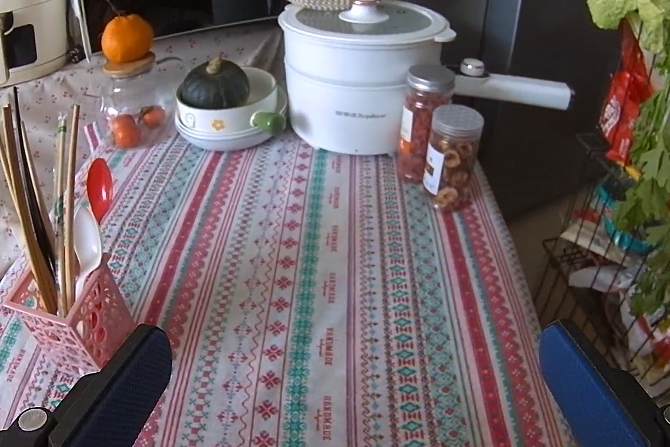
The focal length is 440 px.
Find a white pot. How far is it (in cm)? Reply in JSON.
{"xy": [368, 44], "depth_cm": 50.2}
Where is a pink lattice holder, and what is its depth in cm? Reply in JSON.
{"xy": [84, 339], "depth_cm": 27.5}
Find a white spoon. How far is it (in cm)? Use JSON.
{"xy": [87, 241], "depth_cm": 29.1}
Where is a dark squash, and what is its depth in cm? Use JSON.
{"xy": [217, 84], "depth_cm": 58.1}
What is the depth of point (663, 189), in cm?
27.5
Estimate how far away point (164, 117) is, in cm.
67.0
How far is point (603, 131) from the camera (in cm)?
48.5
